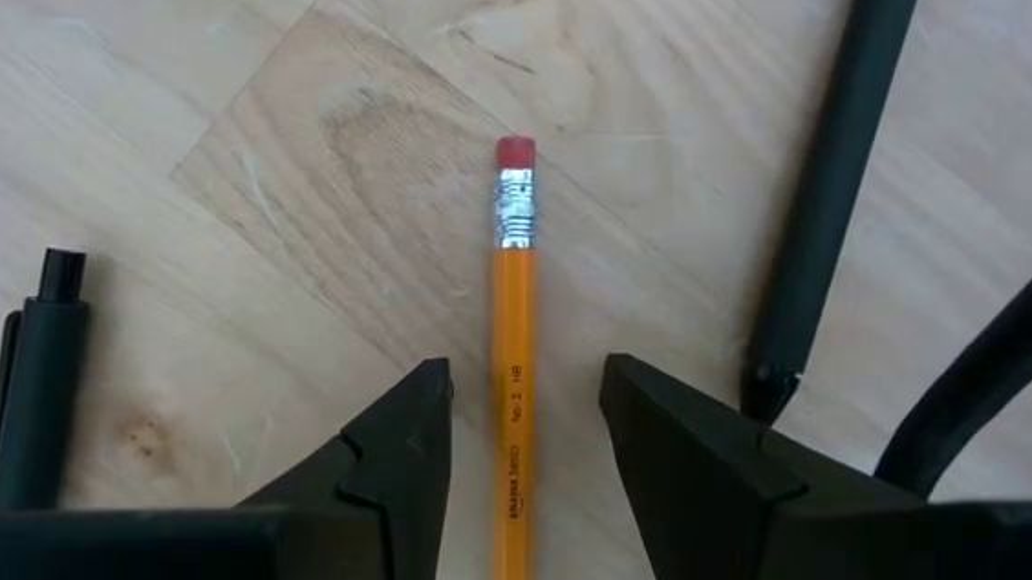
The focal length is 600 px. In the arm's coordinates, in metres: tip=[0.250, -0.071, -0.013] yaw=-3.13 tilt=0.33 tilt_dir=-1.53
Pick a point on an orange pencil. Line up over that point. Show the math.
Orange pencil: at (513, 366)
Where the gripper would land: (524, 374)
Offset right in the image ≈ -0.002 m
Offset up in the image ≈ 0.002 m
Image right, in the arm's axes = (cos(yaw), sin(yaw)) = (cos(-3.13), sin(-3.13)) = (-1.000, -0.012)
Image up, in the arm's axes = (-sin(yaw), cos(yaw)) = (0.012, -1.000)
Move = offset right × image right + offset up × image up = -0.002 × (-1.000, -0.012) + 0.002 × (0.012, -1.000) = (0.002, -0.002) m
Goal = tip + move = (0.250, -0.071) + (0.002, -0.002) = (0.252, -0.073) m
Length of the move = √(0.002² + (-0.002)²) = 0.003 m
Already lined up (within 0.02 m)? 0.003 < 0.02, so yes
